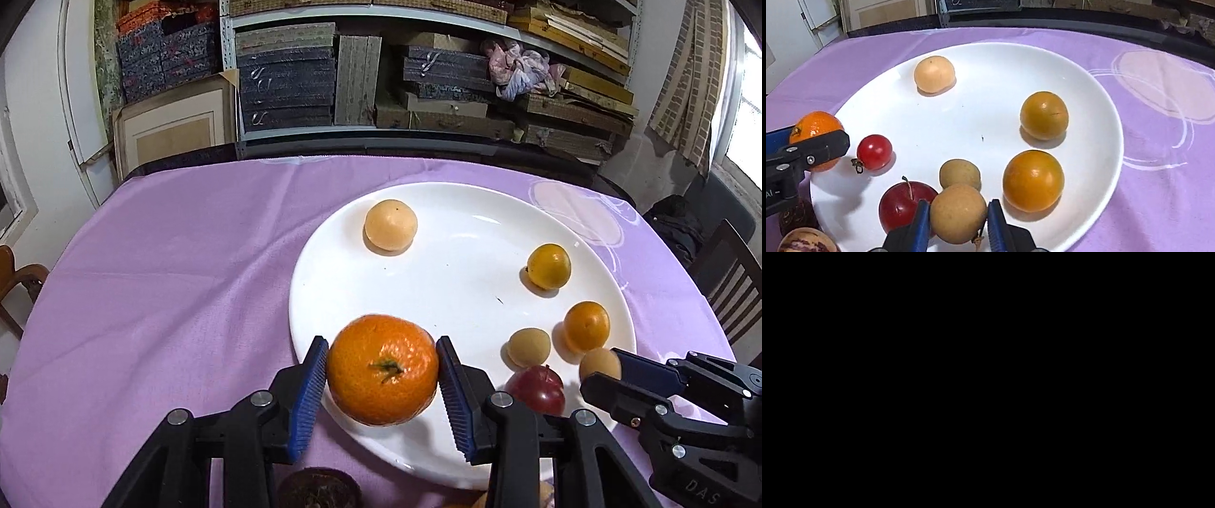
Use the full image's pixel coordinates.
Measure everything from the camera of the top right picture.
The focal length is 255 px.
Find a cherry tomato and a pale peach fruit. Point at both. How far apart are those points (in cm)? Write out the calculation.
Cherry tomato: pixel (874, 152), depth ≈ 19.8 cm
Pale peach fruit: pixel (934, 74), depth ≈ 26.2 cm
Difference in the image plane ≈ 9.1 cm
Depth difference = 26.2 − 19.8 = 6.4 cm
Straight-line distance = √(difference in the image plane² + depth difference²) = √(9.1² + 6.4²) = 11.1 cm
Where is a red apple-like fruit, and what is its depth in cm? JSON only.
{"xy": [903, 204], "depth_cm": 14.1}
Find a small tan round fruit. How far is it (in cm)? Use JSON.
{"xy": [957, 213], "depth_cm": 11.0}
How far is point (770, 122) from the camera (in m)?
0.369
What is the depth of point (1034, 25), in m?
1.094
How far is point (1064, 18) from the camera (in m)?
1.010
